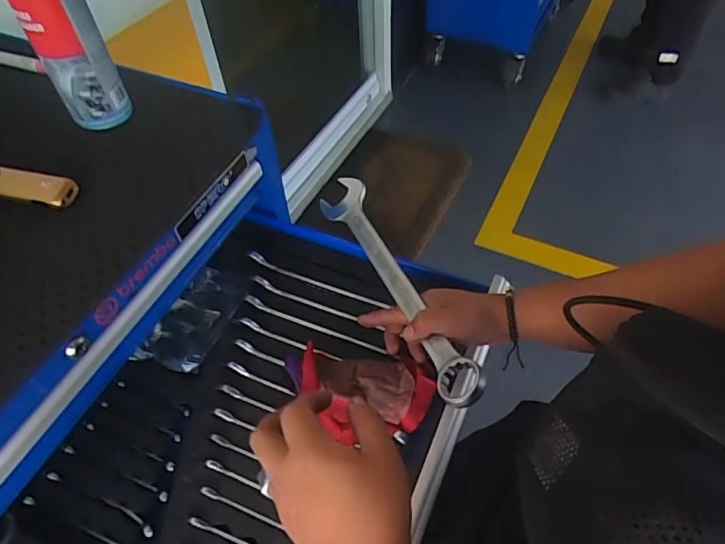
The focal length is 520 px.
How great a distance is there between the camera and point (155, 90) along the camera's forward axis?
2.144 ft

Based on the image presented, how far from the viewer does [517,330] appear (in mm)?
525

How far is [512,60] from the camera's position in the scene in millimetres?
2145

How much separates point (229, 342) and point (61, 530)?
0.233 meters

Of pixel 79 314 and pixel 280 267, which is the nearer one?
pixel 79 314

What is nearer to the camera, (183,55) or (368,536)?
(368,536)

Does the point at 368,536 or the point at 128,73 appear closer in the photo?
the point at 368,536

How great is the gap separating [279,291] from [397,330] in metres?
0.169

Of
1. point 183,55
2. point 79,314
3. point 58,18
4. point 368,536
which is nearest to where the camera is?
point 368,536

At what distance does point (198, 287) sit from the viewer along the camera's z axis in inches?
26.22

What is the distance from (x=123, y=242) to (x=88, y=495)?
250 mm

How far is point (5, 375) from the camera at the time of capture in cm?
42.8

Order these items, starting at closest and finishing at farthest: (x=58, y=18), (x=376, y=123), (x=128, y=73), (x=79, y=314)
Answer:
(x=79, y=314), (x=58, y=18), (x=128, y=73), (x=376, y=123)

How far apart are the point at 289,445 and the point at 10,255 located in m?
0.337

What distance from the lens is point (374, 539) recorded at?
0.991 ft

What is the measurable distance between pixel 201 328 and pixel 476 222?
1378 millimetres

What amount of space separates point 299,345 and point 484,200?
1503 mm

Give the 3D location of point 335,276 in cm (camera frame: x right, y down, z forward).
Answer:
(-3.2, 0.7, 67.2)

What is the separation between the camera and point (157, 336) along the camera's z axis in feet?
2.048

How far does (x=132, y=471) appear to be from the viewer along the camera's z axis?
21.12 inches

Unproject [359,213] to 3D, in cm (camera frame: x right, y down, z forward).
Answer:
(-0.2, -7.0, 63.5)

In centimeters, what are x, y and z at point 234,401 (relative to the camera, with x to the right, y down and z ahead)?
(-13.7, 14.1, 57.5)

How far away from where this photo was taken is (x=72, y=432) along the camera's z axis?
0.557 meters
